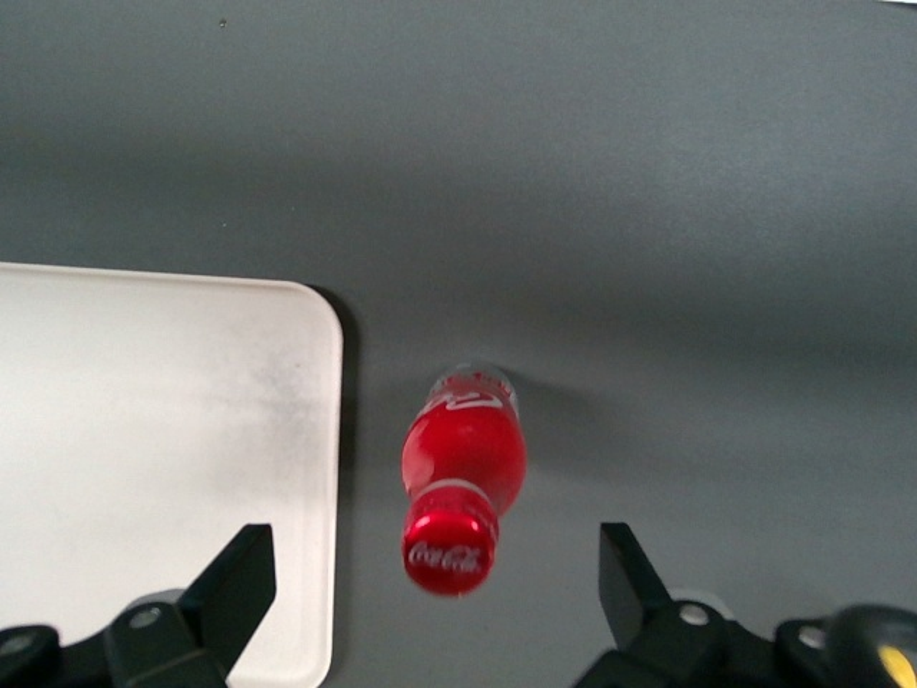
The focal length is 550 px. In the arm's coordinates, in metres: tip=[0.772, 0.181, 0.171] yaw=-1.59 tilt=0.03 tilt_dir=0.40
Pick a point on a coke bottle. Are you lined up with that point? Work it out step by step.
Coke bottle: pixel (463, 456)
Where the gripper would land: (430, 534)
Error right in the picture: about 0.008 m
Error up in the picture: about 0.009 m
Picture right, in the arm's axes = (cos(yaw), sin(yaw)) = (cos(-1.59), sin(-1.59)) = (-0.019, -1.000)
Picture up, in the arm's axes = (-sin(yaw), cos(yaw)) = (1.000, -0.019)
Move = error right * picture right + error up * picture up = 0.008 * (-0.019, -1.000) + 0.009 * (1.000, -0.019) = (0.009, -0.008) m
Goal = tip + move = (0.772, 0.181) + (0.009, -0.008) = (0.781, 0.173) m
Distance to move = sqrt(0.009^2 + (-0.008)^2) = 0.012 m
Lined up (within 0.02 m)? 0.012 < 0.02, so yes
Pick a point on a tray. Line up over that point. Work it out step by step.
Tray: pixel (143, 430)
Where the gripper would land: (430, 534)
Error right in the picture: about -0.194 m
Error up in the picture: about -0.015 m, after correcting for the viewing angle (in raw pixels, the point is above the landing spot)
Picture right, in the arm's axes = (cos(yaw), sin(yaw)) = (cos(-1.59), sin(-1.59)) = (-0.019, -1.000)
Picture up, in the arm's axes = (-sin(yaw), cos(yaw)) = (1.000, -0.019)
Move = error right * picture right + error up * picture up = -0.194 * (-0.019, -1.000) + (-0.015) * (1.000, -0.019) = (-0.011, 0.194) m
Goal = tip + move = (0.772, 0.181) + (-0.011, 0.194) = (0.761, 0.375) m
Distance to move = sqrt((-0.011)^2 + 0.194^2) = 0.194 m
Lined up already (within 0.02 m)? 0.194 >= 0.02, so no
